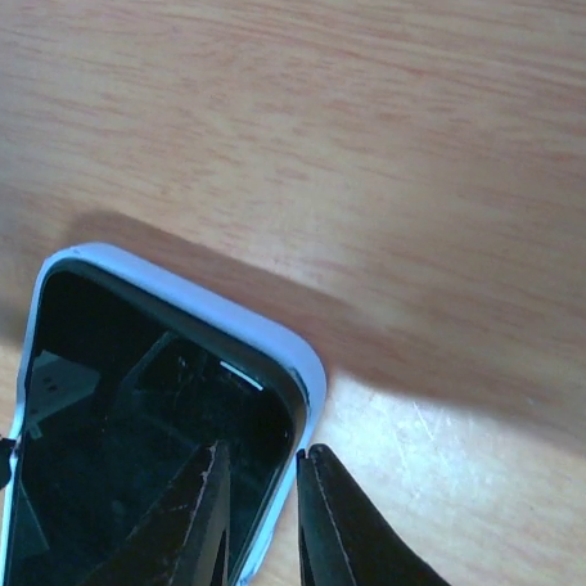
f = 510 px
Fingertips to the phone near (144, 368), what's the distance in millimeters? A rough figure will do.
36

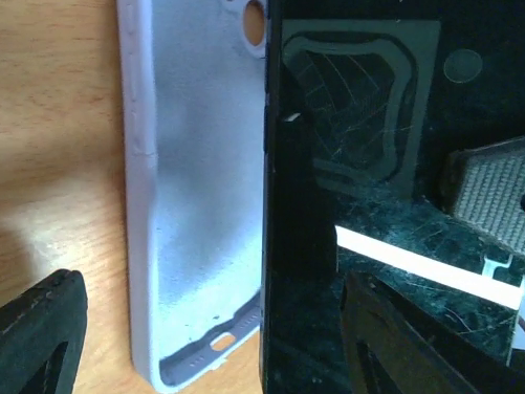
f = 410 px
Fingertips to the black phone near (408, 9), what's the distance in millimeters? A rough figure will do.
74

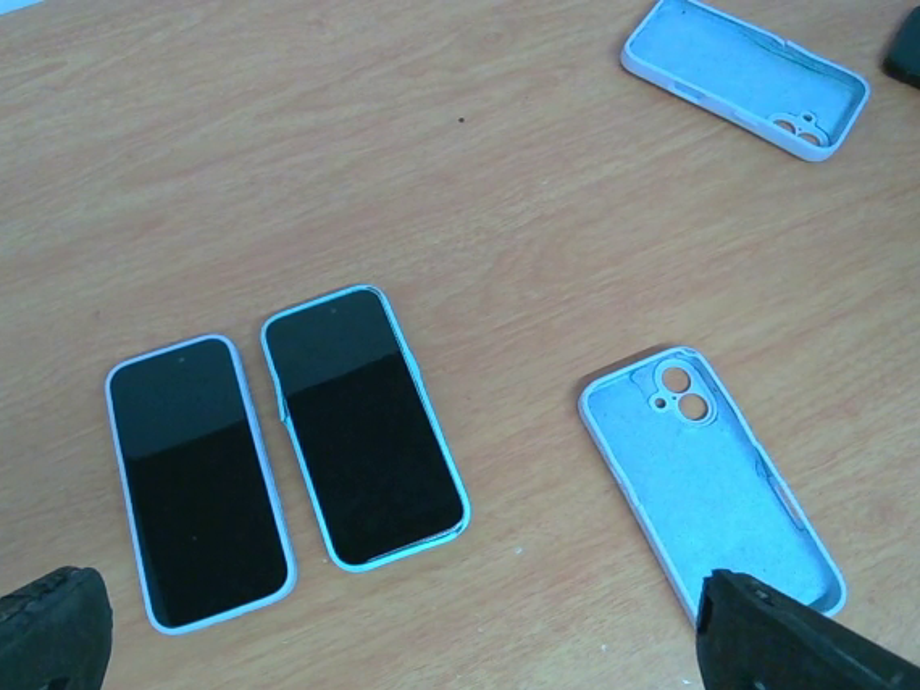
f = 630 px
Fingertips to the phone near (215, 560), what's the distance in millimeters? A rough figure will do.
246

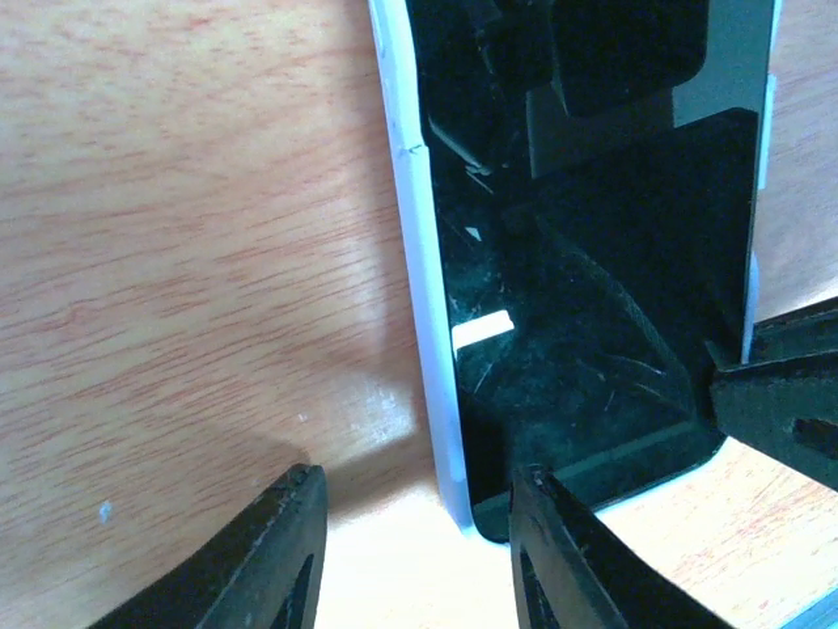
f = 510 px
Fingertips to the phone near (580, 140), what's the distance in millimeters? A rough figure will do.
69

